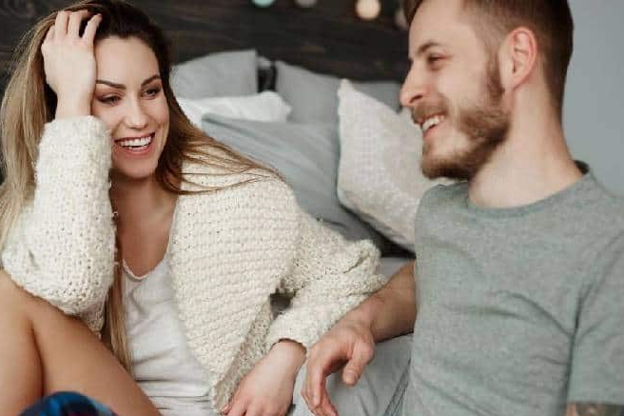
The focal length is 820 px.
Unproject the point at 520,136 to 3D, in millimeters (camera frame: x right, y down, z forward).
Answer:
(235, -80, 932)

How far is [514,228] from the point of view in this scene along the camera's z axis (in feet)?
2.97

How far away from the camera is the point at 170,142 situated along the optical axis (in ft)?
4.80

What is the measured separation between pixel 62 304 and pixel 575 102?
2.26 meters

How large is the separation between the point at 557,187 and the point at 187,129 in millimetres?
772

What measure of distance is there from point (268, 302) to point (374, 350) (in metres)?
0.26

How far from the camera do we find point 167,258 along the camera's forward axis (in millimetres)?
1329

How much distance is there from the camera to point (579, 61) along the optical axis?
9.53ft

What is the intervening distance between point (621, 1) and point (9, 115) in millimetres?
2339

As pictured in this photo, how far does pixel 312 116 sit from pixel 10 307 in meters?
1.53

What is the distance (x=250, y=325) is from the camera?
1319mm

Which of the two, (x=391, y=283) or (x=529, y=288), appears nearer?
(x=529, y=288)

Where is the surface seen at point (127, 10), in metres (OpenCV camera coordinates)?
(-0.31, -0.33, 1.39)

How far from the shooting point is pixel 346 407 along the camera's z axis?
1.15 metres

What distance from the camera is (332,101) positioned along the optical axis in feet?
8.46

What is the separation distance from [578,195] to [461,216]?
16 cm

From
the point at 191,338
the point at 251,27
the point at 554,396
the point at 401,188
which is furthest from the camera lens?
the point at 251,27

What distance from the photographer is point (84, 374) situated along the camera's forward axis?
111cm

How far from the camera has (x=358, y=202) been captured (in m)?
2.02

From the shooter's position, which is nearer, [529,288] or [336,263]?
[529,288]

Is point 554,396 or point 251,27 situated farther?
point 251,27

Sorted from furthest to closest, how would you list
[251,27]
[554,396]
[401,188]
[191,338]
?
[251,27] → [401,188] → [191,338] → [554,396]

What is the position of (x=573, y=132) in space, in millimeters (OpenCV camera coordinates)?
(928, -267, 2952)
